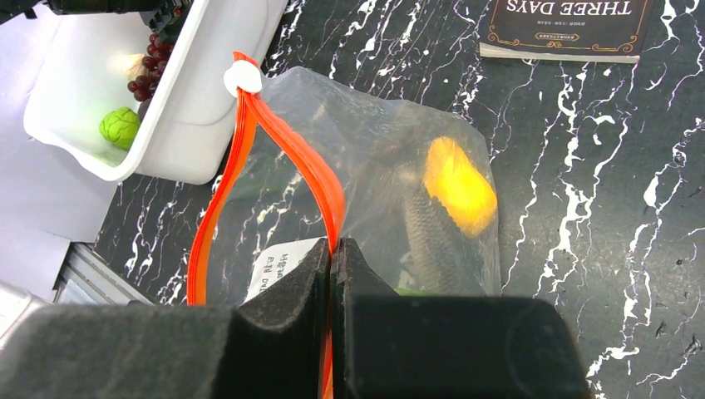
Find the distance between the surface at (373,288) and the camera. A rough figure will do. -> 4in
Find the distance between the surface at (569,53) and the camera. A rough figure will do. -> 14in
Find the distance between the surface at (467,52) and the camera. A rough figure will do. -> 16in
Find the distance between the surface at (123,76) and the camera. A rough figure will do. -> 24in
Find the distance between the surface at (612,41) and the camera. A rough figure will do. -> 13in
